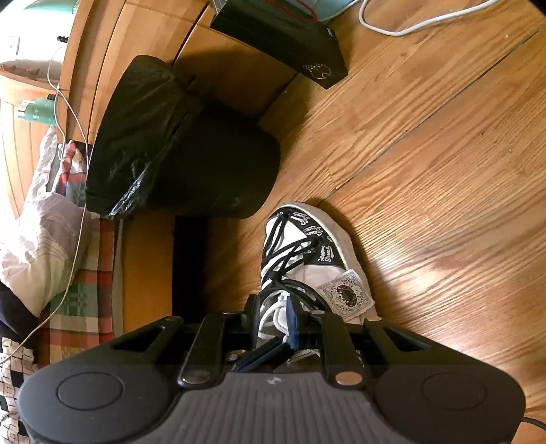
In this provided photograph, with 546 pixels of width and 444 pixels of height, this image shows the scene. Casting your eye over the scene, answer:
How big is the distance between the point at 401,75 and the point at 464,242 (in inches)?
8.89

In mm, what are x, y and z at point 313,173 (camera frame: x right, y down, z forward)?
(59, -72, 374)

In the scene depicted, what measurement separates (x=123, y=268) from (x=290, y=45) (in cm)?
50.0

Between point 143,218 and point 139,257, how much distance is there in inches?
3.92

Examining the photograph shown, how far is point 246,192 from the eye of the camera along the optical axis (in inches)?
16.93

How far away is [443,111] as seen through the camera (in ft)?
0.703

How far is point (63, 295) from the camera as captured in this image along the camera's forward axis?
0.351 meters

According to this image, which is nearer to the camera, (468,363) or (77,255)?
(468,363)

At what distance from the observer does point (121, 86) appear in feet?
0.836

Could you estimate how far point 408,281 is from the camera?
218mm

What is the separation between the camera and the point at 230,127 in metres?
0.383

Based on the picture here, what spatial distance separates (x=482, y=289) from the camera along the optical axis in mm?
156

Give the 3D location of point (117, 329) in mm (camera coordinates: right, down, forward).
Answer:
(-291, 194, 388)

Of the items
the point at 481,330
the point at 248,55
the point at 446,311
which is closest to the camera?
the point at 481,330

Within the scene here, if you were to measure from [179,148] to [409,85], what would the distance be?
310mm

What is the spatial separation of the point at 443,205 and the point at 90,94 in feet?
2.117

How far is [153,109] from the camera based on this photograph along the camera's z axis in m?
0.281

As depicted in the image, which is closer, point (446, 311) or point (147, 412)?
point (147, 412)

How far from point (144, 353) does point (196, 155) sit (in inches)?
12.89

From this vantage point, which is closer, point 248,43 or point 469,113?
point 469,113

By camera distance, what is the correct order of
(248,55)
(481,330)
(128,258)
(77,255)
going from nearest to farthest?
(481,330)
(77,255)
(248,55)
(128,258)

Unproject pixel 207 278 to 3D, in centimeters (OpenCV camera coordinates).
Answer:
(-16.1, 13.7, 60.3)

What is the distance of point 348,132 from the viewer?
0.329 metres
